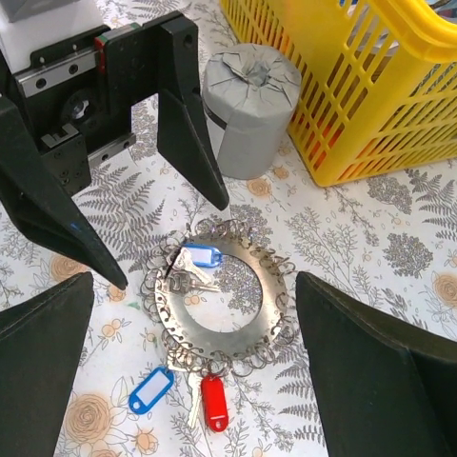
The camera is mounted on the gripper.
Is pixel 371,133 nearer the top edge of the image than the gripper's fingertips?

Yes.

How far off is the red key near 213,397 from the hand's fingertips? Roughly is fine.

I estimate 233 mm.

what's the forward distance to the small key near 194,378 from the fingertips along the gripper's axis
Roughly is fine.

Close to 40 mm.

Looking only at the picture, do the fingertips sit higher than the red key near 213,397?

Yes.

